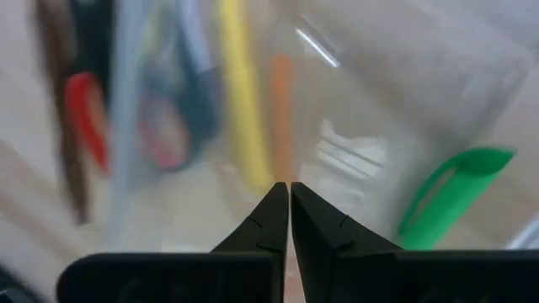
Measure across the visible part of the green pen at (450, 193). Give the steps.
Real span ≈ 2.1 cm
Edge pixels: (430, 176), (467, 208)
Apparent span = √((467 - 430)² + (208 - 176)²) = 49 px
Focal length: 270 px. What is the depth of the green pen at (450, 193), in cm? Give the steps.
Depth = focal length · real span / apparent span = 270 · 2.1 / 49 = 11.6 cm
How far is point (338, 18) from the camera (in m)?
0.100
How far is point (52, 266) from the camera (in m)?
0.213
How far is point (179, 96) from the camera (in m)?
0.130
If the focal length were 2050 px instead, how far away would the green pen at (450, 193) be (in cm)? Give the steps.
Depth = focal length · real span / apparent span = 2050 · 2.1 / 49 = 87.9 cm
